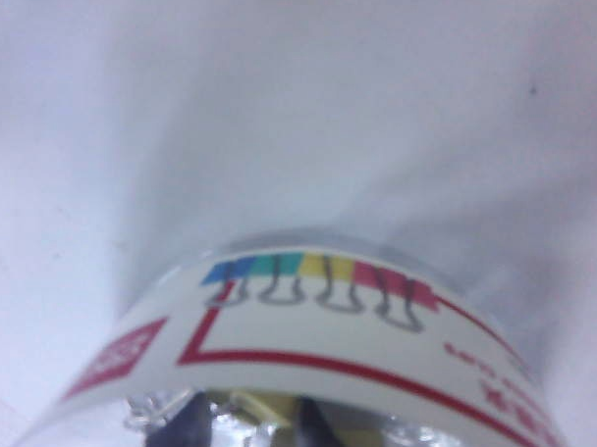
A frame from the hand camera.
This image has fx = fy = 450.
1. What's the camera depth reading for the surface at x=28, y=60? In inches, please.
2.9 inches
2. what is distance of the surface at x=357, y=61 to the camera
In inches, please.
2.6 inches
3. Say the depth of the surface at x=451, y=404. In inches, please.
2.7 inches
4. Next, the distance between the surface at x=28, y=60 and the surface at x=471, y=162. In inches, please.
2.9 inches
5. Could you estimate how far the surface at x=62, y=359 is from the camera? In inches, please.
4.0 inches
